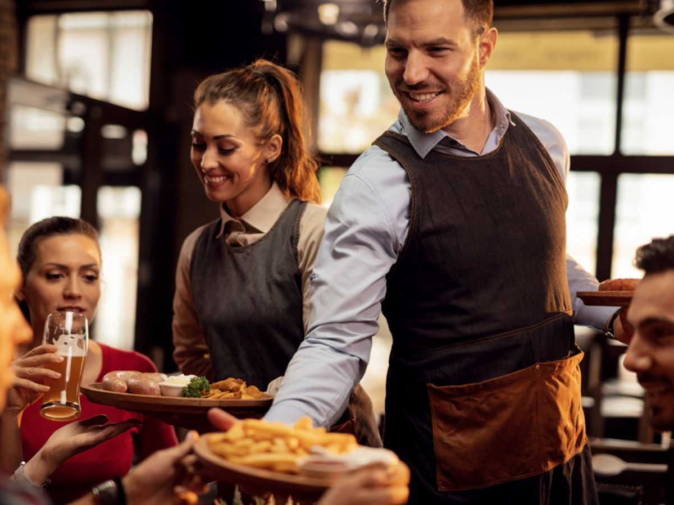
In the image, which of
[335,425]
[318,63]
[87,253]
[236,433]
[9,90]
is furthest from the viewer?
[318,63]

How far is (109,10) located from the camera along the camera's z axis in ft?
26.1

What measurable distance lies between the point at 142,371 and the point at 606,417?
3.82 metres

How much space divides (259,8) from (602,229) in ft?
11.3

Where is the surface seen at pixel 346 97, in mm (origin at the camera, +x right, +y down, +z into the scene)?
(86, -1352, 8261)

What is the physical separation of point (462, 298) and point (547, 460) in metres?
0.39

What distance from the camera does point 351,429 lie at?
2239 mm

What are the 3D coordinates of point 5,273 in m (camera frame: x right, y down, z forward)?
(-0.38, 0.02, 1.08)

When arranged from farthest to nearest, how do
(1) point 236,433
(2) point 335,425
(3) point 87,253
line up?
(3) point 87,253 > (2) point 335,425 > (1) point 236,433

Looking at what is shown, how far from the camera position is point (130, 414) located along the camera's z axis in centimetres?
254

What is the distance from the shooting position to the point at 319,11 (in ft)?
18.5

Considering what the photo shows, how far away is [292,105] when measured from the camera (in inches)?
105

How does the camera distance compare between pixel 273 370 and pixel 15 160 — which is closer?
pixel 273 370

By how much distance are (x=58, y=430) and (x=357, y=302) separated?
2.35ft

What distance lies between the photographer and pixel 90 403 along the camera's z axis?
2519mm

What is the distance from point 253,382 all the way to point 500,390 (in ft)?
2.23

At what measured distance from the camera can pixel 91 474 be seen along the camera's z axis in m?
2.39

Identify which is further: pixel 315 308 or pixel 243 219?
pixel 243 219

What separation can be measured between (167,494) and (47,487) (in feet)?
3.33

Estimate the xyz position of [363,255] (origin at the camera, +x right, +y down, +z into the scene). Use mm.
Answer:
(52, 5, 1863)

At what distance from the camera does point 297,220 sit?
247 cm

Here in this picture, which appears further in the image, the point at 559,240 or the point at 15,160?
the point at 15,160

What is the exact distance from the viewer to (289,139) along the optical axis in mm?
2625
